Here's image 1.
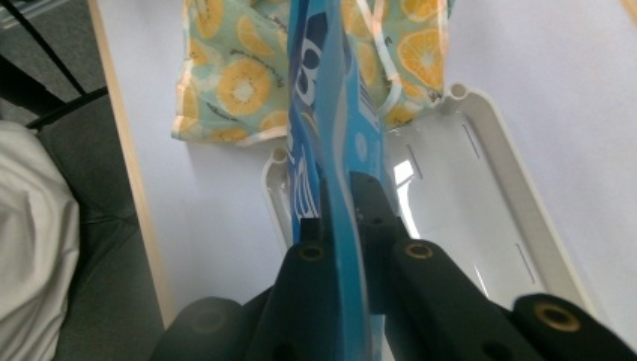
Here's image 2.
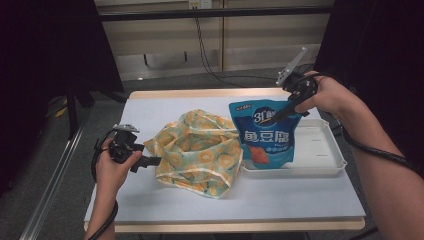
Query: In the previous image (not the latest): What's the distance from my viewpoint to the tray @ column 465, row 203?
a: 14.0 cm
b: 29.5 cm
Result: b
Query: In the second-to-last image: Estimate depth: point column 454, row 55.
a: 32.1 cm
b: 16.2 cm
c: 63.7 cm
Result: a
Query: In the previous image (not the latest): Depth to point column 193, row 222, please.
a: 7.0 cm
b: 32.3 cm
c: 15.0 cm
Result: b
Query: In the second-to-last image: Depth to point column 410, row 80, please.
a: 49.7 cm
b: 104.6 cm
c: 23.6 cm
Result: c
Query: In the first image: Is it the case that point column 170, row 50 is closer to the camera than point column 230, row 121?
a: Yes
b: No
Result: b
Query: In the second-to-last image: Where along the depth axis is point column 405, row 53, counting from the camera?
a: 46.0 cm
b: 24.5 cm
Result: b
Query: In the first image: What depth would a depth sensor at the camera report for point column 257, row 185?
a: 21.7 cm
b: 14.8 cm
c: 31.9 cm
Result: c
